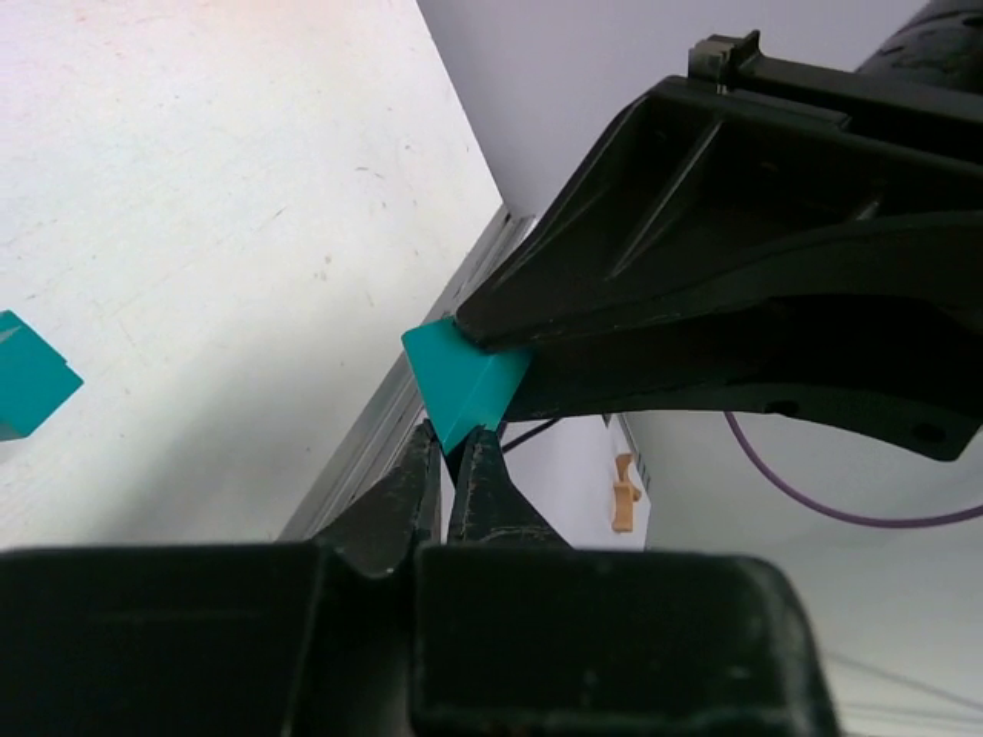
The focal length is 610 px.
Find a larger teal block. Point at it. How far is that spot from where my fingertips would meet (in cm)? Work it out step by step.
Where the fingertips would meet: at (458, 442), depth ≈ 14.9 cm
Larger teal block: at (469, 384), depth ≈ 13.6 cm
Ahead = object depth - fingertip depth = 13.6 - 14.9 = -1.3 cm
Right of the fingertips ≈ 0.3 cm
Down from the fingertips ≈ -1.4 cm
Total distance = √(ahead² + right² + down²) = √((-1.3)² + 0.3² + (-1.4)²) = 1.9 cm
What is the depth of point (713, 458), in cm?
99.7
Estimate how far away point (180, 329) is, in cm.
34.9
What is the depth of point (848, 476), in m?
0.877
